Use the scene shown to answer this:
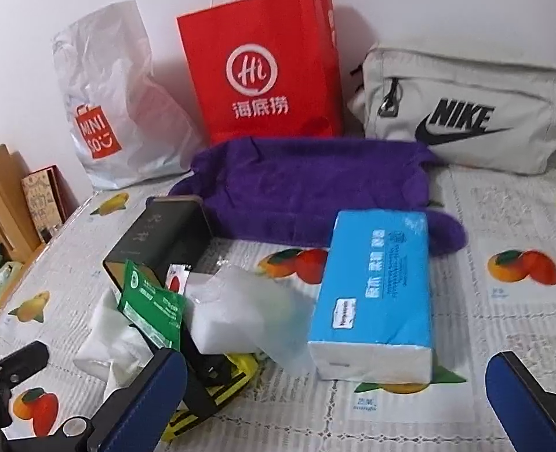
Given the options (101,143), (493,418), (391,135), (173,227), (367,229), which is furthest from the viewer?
(101,143)

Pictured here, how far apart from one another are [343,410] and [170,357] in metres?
0.190

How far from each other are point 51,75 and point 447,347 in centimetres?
98.9

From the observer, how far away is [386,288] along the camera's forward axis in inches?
10.08

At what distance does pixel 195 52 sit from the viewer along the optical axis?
0.534 metres

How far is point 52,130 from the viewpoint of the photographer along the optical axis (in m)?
0.809

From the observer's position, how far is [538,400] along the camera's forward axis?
64 millimetres

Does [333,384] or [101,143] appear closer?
[333,384]

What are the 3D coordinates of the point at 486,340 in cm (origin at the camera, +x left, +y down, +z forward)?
(-17.5, 9.7, 25.5)

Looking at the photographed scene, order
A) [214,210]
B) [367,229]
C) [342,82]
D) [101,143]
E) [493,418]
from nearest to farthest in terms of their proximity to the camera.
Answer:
[493,418]
[367,229]
[214,210]
[101,143]
[342,82]

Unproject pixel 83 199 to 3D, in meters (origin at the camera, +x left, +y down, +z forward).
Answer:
(0.573, -0.085, 0.931)

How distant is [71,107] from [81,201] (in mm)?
469

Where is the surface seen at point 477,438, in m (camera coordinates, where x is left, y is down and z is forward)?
(-0.137, 0.152, 0.192)

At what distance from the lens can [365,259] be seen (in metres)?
0.285

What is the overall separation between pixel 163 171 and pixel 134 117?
4.65 inches

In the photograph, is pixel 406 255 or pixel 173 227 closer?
pixel 406 255

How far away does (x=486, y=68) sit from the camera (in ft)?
1.386

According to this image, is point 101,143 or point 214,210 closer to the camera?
point 214,210

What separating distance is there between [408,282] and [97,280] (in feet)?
1.299

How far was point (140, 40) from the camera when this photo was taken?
20.01 inches

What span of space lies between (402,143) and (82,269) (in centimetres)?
50.8

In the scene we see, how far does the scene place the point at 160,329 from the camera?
0.933 ft

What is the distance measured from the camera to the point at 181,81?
26.91 inches
